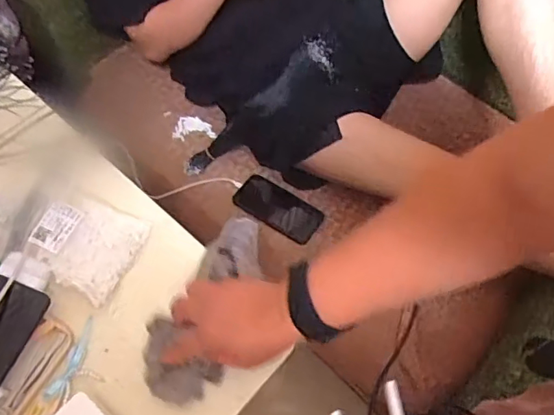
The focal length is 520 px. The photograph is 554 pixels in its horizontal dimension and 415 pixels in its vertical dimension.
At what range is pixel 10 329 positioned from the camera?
0.525 m

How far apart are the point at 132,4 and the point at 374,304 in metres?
0.806

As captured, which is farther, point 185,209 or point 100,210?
point 185,209

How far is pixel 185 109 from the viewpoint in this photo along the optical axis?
1084 millimetres

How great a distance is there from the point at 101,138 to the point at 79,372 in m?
0.572

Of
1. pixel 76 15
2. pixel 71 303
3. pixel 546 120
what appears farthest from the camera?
pixel 76 15

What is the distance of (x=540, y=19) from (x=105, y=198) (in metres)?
0.632

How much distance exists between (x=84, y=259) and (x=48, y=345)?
0.094 meters

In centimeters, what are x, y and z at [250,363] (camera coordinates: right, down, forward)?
(-2.4, 14.2, 47.3)

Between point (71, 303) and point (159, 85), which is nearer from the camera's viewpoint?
point (71, 303)

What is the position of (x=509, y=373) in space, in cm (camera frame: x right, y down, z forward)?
(33.2, 23.7, 74.0)

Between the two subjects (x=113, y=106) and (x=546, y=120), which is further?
(x=113, y=106)

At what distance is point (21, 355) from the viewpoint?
0.527 metres

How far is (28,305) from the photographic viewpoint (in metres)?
0.535

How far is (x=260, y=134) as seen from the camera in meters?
0.997

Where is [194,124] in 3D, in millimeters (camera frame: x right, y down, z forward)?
(-169, -169, 1059)

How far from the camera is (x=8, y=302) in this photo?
528 millimetres

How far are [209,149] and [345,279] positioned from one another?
652 millimetres

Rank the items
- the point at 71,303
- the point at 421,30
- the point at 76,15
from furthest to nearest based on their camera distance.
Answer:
the point at 76,15 > the point at 421,30 > the point at 71,303

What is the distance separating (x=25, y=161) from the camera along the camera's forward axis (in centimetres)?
62.5

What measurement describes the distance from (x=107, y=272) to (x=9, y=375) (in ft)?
0.446

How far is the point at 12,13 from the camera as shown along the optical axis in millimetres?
1053

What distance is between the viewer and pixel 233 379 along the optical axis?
54.4 cm
